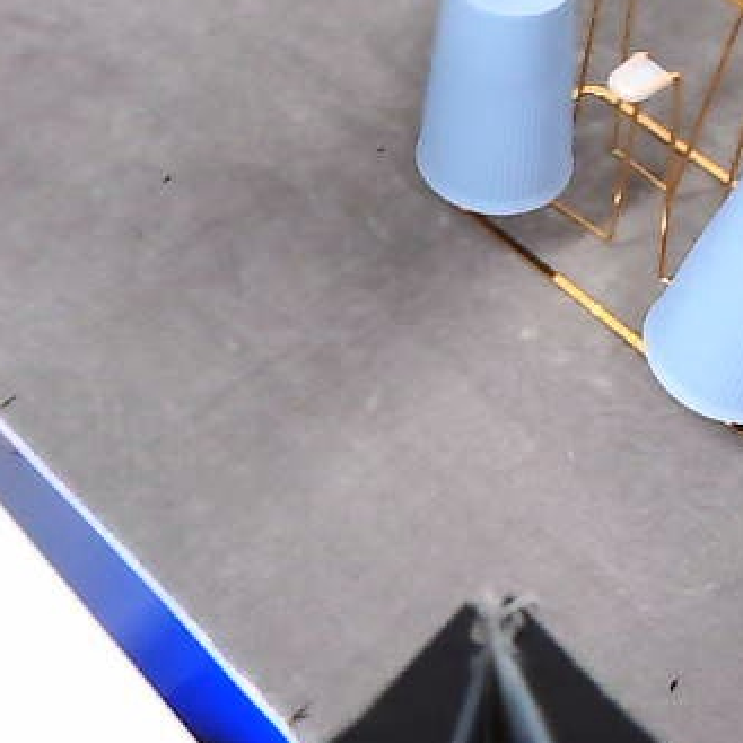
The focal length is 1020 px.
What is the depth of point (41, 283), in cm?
53.2
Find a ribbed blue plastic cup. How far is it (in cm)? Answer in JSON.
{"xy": [493, 150], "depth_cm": 47.8}
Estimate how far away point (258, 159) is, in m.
0.58
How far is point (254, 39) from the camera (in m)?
0.63
